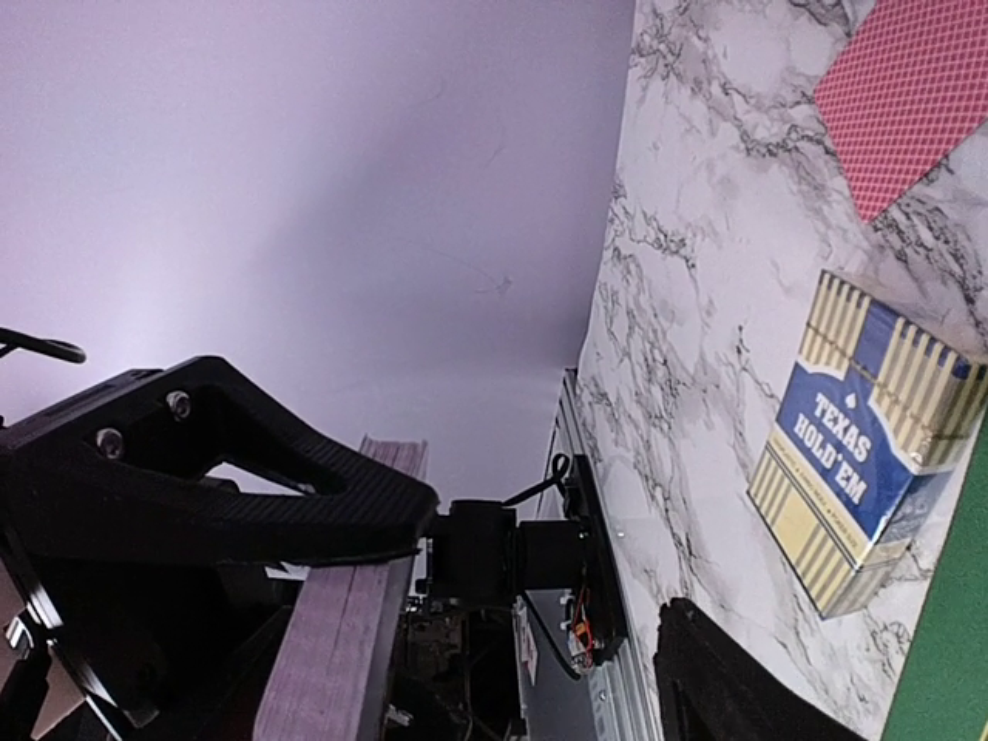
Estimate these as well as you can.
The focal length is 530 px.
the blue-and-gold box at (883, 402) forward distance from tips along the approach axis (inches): 1.5
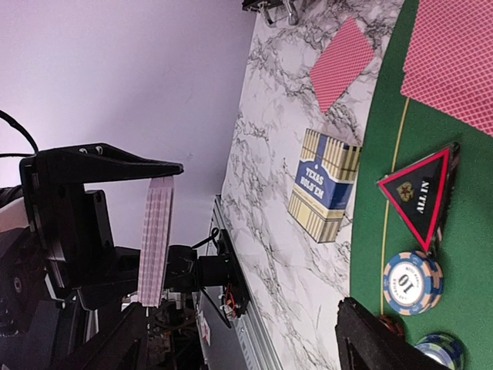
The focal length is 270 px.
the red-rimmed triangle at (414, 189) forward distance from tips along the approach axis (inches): 2.4
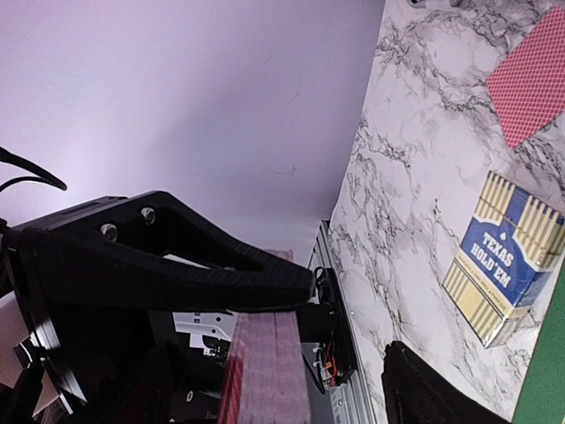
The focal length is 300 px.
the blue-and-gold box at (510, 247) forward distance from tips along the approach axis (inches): 2.0
